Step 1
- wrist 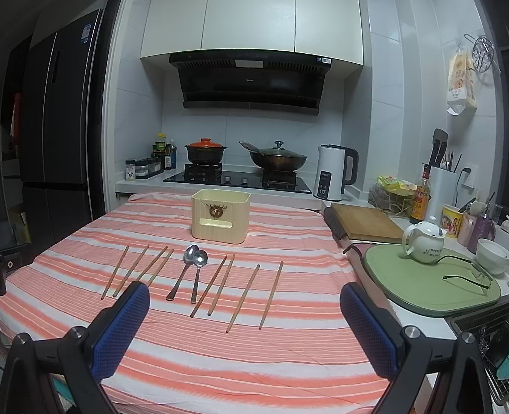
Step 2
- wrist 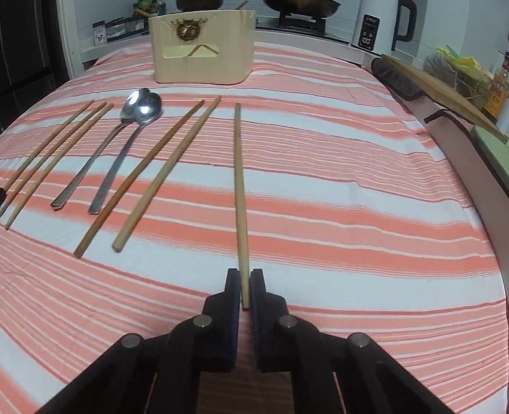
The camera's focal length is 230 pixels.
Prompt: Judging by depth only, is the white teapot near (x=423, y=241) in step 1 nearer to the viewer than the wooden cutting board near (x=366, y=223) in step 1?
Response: Yes

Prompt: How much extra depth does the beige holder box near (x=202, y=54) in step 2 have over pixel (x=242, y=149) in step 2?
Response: Estimated 8.6 centimeters.

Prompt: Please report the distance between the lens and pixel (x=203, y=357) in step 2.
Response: About 5.9 centimeters.

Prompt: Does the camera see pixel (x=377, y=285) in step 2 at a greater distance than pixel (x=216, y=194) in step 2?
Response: No

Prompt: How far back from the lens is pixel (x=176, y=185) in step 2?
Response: Around 17.3 centimeters.

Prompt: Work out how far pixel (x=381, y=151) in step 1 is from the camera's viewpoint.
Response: Looks like 100.8 centimeters.

